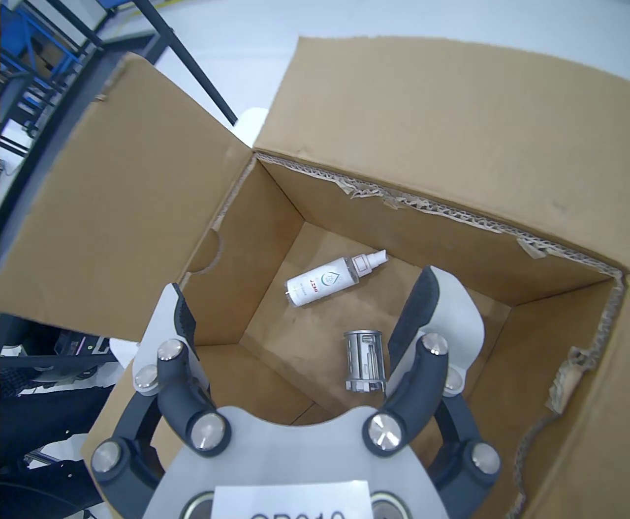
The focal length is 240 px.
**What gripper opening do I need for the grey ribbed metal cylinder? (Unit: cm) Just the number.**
3.8

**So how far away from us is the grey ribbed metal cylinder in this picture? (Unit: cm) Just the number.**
25.5

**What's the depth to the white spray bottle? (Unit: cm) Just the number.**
30.1

